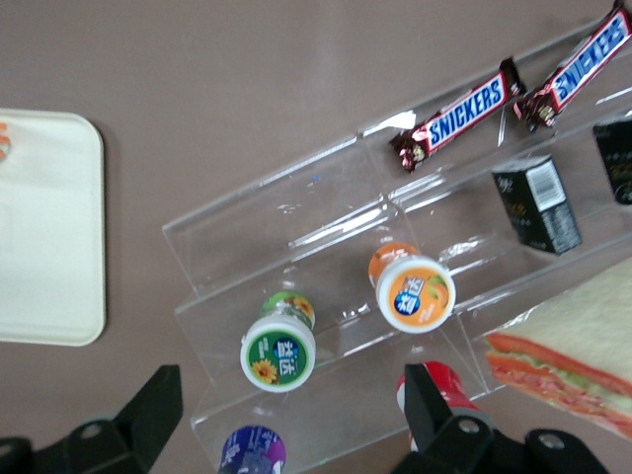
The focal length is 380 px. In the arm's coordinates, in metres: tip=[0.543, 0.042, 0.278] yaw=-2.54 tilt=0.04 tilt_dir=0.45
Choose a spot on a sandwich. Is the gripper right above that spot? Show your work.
Sandwich: pixel (563, 353)
Where the gripper would land: (322, 253)
Offset right in the image: about 0.153 m
Offset up in the image: about -0.028 m
Image right, in the arm's axes = (cos(yaw), sin(yaw)) = (cos(-2.54), sin(-2.54)) = (-0.824, -0.566)
Image up, in the arm's axes = (-sin(yaw), cos(yaw)) = (0.566, -0.824)
Move = offset right * image right + offset up * image up = 0.153 * (-0.824, -0.566) + (-0.028) * (0.566, -0.824) = (-0.142, -0.064) m
Target = tip + move = (0.543, 0.042) + (-0.142, -0.064) = (0.401, -0.022) m
Length of the move = sqrt((-0.142)^2 + (-0.064)^2) = 0.156 m
Lined up (within 0.02 m)? 0.156 >= 0.02, so no
